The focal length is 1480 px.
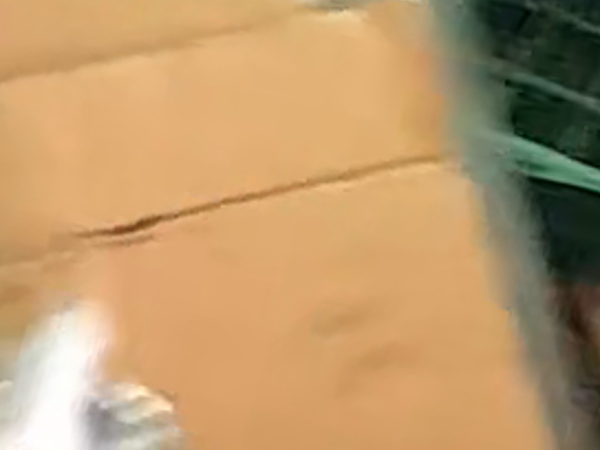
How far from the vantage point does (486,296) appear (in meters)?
0.640

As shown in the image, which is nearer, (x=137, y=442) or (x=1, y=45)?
(x=137, y=442)

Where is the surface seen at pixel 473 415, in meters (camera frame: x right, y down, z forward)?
(0.072, 0.079, 0.611)

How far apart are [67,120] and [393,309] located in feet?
0.673

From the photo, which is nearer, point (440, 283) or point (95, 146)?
point (440, 283)

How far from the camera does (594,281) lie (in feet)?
4.834

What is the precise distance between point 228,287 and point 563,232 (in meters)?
0.799

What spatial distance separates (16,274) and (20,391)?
15.1 cm

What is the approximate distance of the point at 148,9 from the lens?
78.2cm

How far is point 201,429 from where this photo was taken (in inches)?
24.38

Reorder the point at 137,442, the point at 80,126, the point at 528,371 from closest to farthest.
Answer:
the point at 137,442 → the point at 528,371 → the point at 80,126

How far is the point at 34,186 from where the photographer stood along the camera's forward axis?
74.7 centimetres

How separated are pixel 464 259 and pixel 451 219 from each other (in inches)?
0.87

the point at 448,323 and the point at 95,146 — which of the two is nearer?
the point at 448,323

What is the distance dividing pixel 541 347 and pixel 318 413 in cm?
10.0

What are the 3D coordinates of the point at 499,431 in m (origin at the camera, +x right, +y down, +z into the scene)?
(0.082, 0.085, 0.604)

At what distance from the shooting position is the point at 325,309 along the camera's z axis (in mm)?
655

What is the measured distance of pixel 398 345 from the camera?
640mm

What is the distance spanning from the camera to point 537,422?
0.602 m

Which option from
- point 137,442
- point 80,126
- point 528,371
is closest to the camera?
point 137,442

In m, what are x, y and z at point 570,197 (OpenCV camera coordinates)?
(0.261, -0.026, 1.415)

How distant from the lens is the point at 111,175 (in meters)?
0.755

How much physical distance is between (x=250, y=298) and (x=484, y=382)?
0.371 ft
